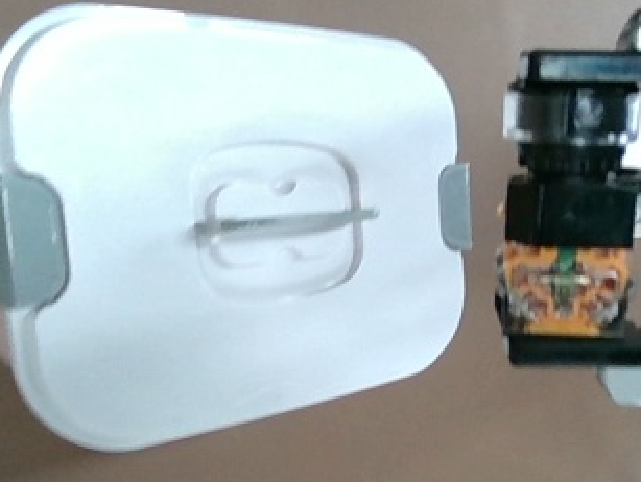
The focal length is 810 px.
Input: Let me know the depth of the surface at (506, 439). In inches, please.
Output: 34.3 inches
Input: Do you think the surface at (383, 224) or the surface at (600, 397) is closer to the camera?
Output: the surface at (383, 224)
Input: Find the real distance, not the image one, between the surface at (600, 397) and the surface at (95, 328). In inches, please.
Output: 29.0 inches
